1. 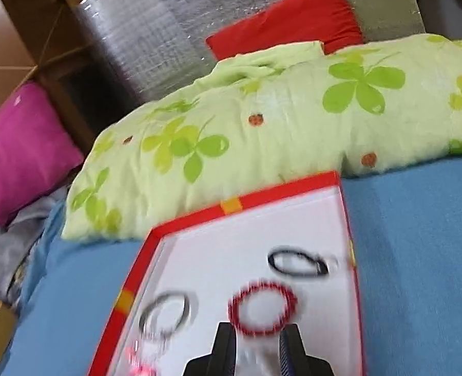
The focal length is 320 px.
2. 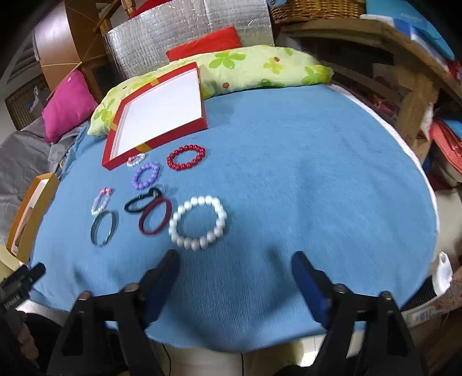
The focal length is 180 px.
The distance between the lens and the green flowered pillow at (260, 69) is 15 inches.
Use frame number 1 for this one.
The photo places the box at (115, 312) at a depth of 13 inches.
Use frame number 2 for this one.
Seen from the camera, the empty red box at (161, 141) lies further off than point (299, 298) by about 7 inches.
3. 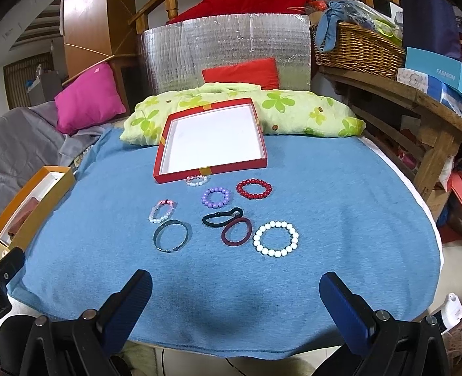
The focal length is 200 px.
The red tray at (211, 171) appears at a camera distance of 18 inches.
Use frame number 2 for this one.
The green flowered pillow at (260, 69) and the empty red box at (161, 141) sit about 13 inches from each other.
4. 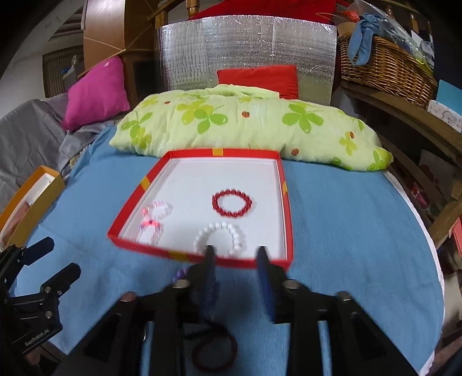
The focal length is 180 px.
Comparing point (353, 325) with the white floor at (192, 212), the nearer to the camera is point (353, 325).
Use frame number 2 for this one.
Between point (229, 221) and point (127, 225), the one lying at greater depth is point (127, 225).
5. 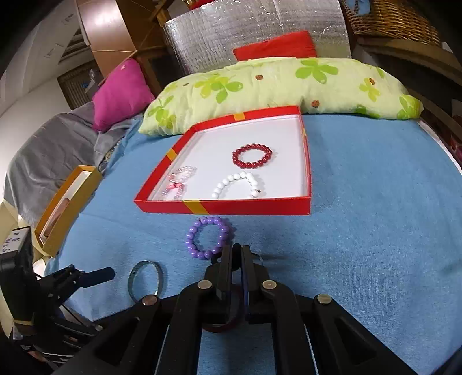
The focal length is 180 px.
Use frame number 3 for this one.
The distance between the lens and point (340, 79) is 30 inches.
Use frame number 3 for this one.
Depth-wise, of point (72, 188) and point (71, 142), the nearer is point (72, 188).
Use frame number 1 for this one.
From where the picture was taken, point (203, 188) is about 16 inches away.
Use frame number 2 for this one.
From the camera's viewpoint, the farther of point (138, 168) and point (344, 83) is point (344, 83).
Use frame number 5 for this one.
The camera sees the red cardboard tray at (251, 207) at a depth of 8 inches.
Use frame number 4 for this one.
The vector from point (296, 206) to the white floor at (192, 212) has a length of 7 inches.
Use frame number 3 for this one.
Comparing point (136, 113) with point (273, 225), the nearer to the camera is point (273, 225).
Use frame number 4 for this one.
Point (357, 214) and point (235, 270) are 10 inches apart.
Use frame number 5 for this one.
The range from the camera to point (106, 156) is 24 inches.
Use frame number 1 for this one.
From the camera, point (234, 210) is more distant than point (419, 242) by 6 inches.
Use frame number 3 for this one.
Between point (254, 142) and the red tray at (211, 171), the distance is 6 inches.
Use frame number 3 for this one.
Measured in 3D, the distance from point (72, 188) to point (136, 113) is 14 inches.
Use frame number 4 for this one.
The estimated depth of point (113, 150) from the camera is 20 inches.
